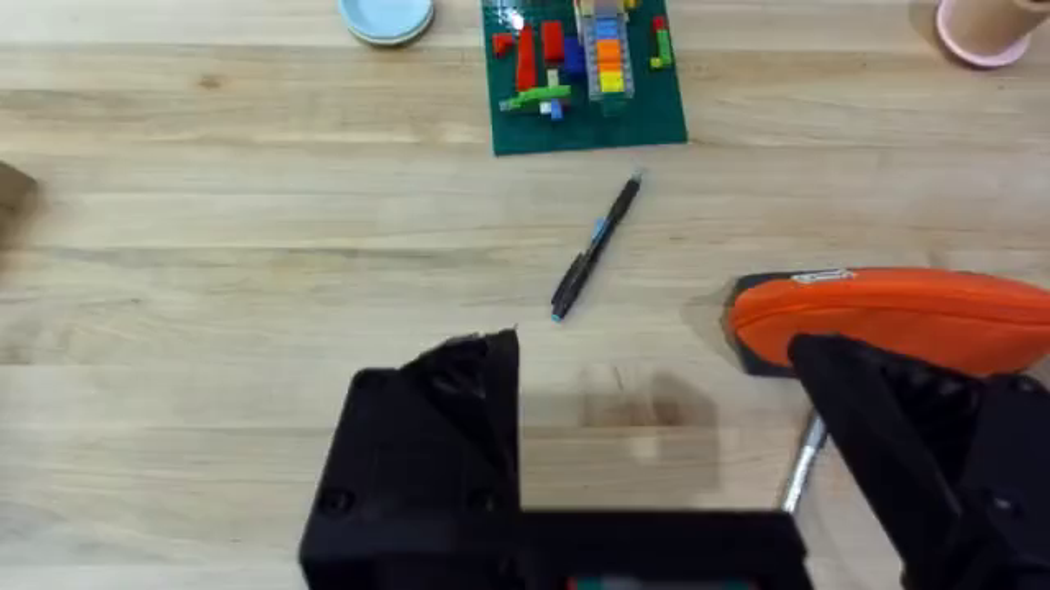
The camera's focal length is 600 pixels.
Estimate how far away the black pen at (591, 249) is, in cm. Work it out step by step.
Real size ≈ 13.5 cm
Edge pixels: (552, 317), (635, 174)
Size in the image = √((635 - 552)² + (317 - 174)²) = 165 px
Depth = focal length × real size / size in the image = 600 × 13.5 / 165 = 49.1 cm
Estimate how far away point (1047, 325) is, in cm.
36.9
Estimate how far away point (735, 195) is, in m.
0.484
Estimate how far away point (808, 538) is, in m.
0.423
